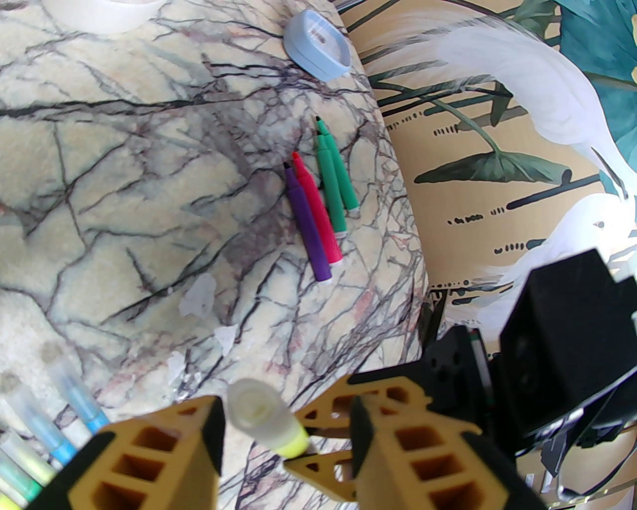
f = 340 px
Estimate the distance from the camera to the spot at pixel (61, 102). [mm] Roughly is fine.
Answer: Approximately 148 millimeters
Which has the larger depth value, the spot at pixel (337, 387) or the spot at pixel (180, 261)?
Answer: The spot at pixel (180, 261)
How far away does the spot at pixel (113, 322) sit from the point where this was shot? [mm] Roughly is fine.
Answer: Approximately 165 millimeters
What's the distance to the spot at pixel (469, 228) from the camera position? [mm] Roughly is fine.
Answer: Approximately 629 millimeters
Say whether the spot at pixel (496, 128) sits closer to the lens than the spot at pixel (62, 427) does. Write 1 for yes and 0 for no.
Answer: 0
